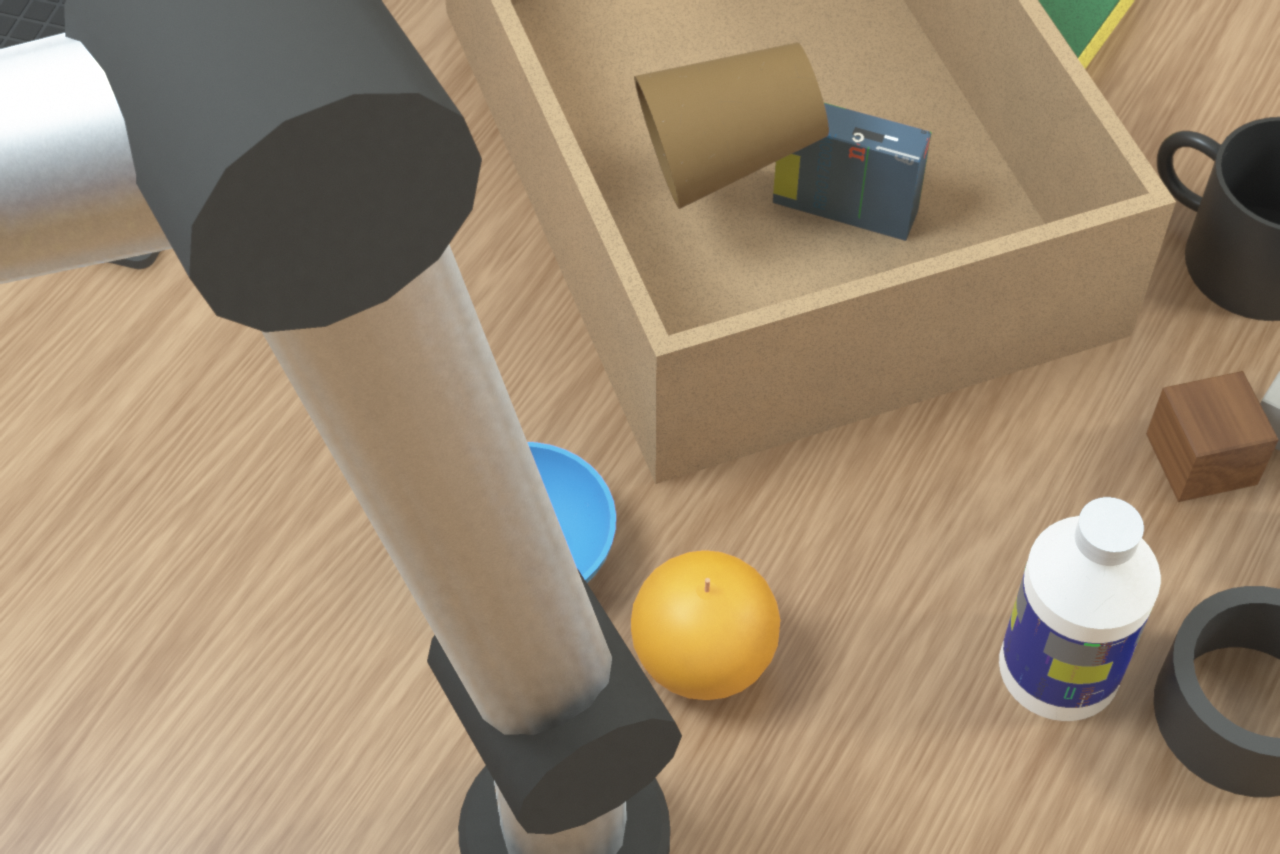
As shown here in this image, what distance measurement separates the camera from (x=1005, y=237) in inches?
41.96

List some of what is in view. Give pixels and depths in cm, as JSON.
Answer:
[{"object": "mug", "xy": [1223, 228], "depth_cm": 115.0}, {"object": "cup", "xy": [730, 117], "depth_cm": 111.0}]

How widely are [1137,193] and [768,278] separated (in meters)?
0.225

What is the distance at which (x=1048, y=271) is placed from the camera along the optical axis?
1090mm

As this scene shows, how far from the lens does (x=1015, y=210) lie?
1.230 m

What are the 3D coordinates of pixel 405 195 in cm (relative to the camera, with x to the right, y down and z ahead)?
(-5.9, -5.8, 49.8)

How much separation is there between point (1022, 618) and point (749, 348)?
19.8cm

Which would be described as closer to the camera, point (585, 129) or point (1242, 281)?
point (1242, 281)

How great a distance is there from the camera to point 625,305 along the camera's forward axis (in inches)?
41.64

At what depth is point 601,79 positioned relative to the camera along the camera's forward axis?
1.294 metres

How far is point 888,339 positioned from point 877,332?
0.040ft

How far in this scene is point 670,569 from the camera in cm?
101.4

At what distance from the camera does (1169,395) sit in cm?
109.6

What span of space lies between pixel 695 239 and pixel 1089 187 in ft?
0.775

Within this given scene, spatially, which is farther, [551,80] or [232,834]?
[551,80]

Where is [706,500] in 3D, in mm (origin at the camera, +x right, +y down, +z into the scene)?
(37, 41, 1114)

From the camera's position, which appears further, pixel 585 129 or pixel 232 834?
pixel 585 129

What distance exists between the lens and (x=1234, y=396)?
1.095 m
